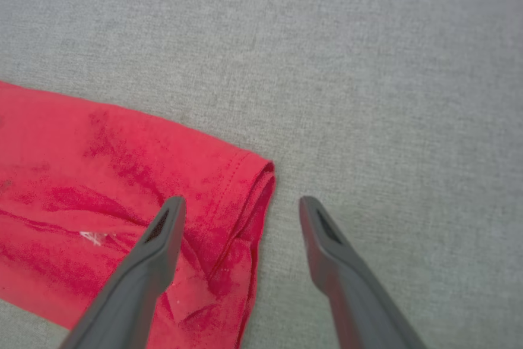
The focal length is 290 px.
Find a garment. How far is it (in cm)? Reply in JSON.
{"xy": [38, 156], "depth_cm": 17.3}
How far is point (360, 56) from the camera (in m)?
0.17
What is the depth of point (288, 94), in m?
0.17
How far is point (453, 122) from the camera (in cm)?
15.6
